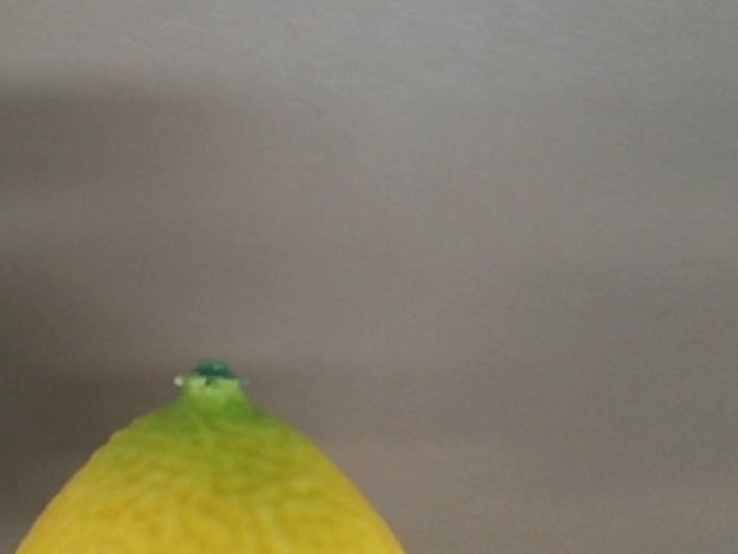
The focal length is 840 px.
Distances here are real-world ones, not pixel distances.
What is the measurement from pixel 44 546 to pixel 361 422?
0.186 metres

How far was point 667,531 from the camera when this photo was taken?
0.321m

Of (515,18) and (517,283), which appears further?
(517,283)

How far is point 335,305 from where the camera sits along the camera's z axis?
0.273 m

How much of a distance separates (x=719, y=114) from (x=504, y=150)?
0.234 feet

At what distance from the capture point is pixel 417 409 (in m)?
0.289

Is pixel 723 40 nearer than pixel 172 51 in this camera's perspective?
No

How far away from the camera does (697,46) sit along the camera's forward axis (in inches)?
10.73

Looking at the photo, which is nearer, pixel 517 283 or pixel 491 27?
pixel 491 27

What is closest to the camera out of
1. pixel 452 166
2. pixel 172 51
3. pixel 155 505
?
pixel 155 505

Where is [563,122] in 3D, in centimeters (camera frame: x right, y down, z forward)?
(6.0, -4.8, 27.1)

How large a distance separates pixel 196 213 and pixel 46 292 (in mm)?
53

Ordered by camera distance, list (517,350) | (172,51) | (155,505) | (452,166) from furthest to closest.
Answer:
1. (517,350)
2. (452,166)
3. (172,51)
4. (155,505)

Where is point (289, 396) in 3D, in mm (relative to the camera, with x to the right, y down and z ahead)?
(-27, 40, 279)

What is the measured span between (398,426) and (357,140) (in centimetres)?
9.9

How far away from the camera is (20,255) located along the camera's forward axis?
0.250 metres

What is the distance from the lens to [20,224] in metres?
0.248

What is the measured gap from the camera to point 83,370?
0.263 m

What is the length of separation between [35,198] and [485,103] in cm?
14.0

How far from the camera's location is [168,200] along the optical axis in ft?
0.835

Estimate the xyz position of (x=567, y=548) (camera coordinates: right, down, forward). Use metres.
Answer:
(0.073, 0.101, 0.316)

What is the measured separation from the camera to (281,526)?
10.3cm

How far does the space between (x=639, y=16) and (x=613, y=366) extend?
0.115 meters
